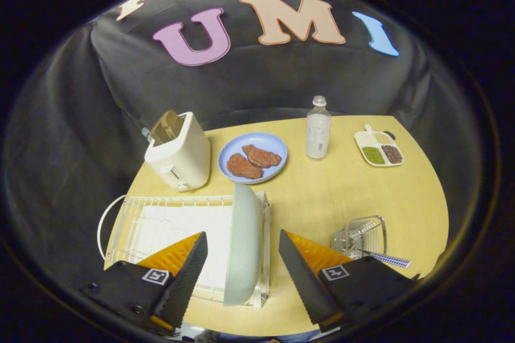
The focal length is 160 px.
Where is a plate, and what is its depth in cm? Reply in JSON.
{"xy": [264, 140], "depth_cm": 51.4}
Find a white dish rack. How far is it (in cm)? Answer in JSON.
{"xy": [158, 220], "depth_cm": 40.6}
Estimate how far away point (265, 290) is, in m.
0.230
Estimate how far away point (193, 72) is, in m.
0.528
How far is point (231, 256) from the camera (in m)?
0.116
